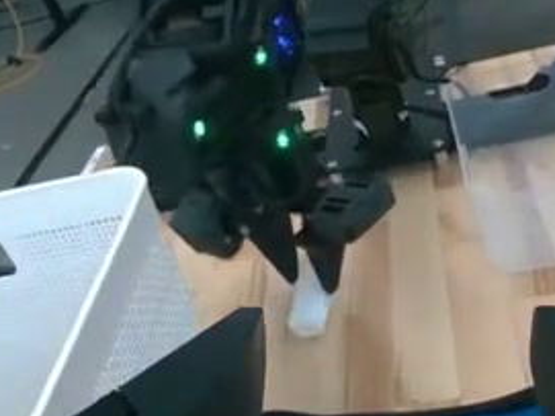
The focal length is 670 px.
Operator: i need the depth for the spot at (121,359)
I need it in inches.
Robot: 11.3 inches
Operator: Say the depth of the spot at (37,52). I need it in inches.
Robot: 174.6 inches
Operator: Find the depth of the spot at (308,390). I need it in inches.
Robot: 18.9 inches
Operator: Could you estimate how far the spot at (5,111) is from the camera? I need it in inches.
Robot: 146.6 inches
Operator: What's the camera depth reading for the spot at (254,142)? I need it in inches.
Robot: 17.4 inches
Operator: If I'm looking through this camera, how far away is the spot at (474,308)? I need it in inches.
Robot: 19.3 inches
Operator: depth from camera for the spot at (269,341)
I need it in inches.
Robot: 21.1 inches
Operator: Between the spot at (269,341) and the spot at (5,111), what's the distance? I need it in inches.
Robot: 139.9 inches
